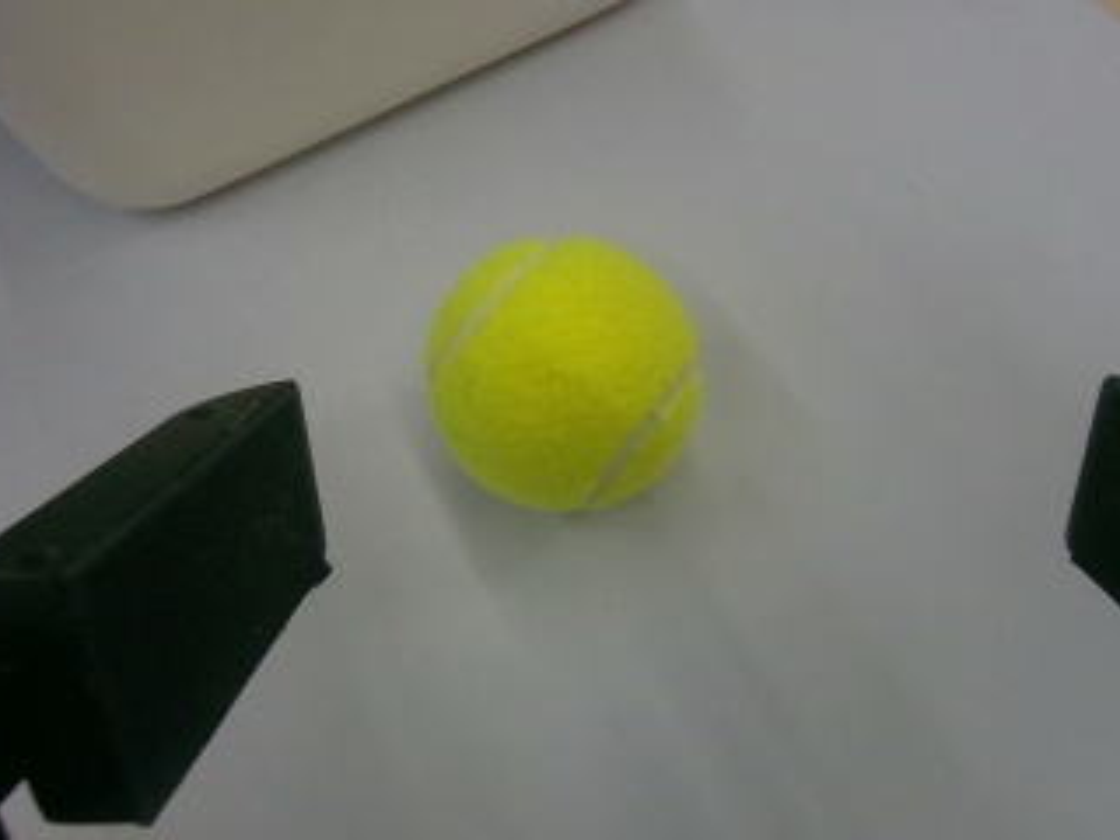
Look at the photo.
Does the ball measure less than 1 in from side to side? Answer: No.
